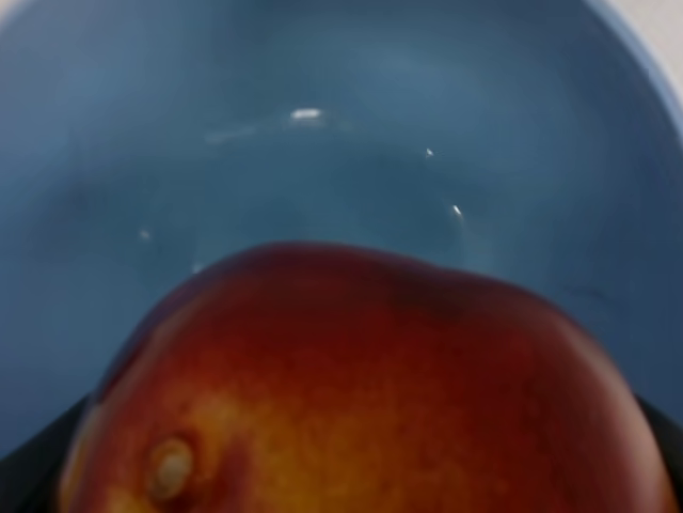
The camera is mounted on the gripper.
How far off is the point at (21, 425) from whoever took this picture? Tell me briefly. -> Around 0.205 m.
How far is the point at (38, 481) from me, looking through this camera? Answer in a sentence. -> I'd estimate 0.081 m.
Give me the range from the camera to the point at (89, 413). Tell me briefly. -> 0.098 m.
